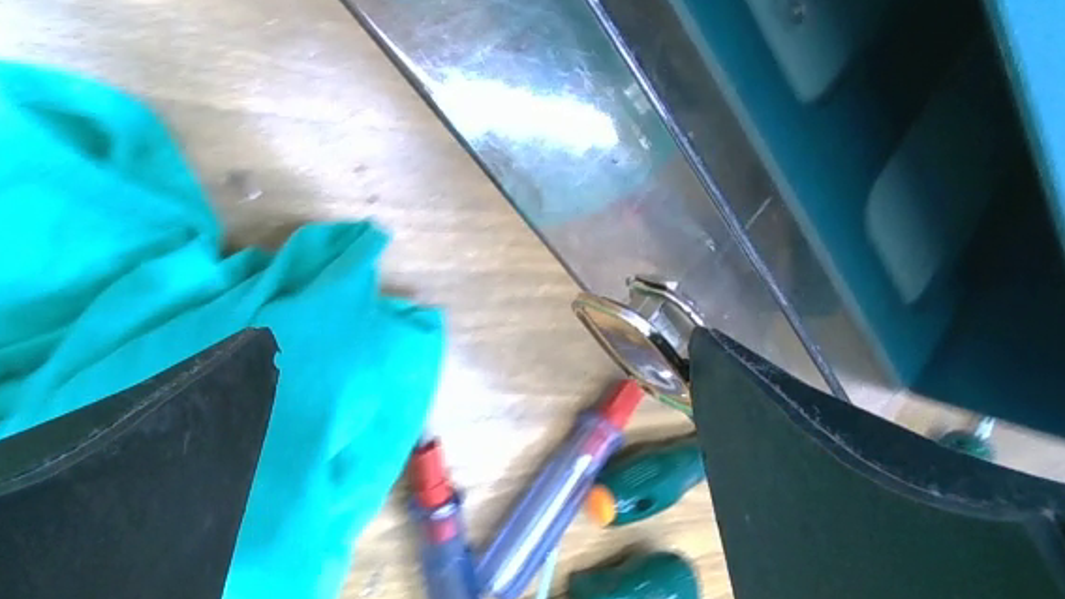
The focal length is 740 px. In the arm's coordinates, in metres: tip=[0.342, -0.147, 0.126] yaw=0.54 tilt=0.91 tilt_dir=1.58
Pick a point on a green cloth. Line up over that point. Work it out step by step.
Green cloth: at (70, 273)
Going straight down, the gripper lands at: (362, 300)
Error right in the image ≈ -0.067 m
Error up in the image ≈ 0.010 m
Image right, in the arm's axes = (cos(yaw), sin(yaw)) = (cos(0.54), sin(0.54)) = (0.858, 0.514)
Image up, in the arm's axes = (-sin(yaw), cos(yaw)) = (-0.514, 0.858)
Move = error right × image right + error up × image up = -0.067 × (0.858, 0.514) + 0.010 × (-0.514, 0.858) = (-0.063, -0.026) m
Goal = tip + move = (0.342, -0.147) + (-0.063, -0.026) = (0.279, -0.173) m
Distance to move = √((-0.063)² + (-0.026)²) = 0.068 m
Lined up to begin with (within 0.02 m)? 0.068 ≥ 0.02, so no
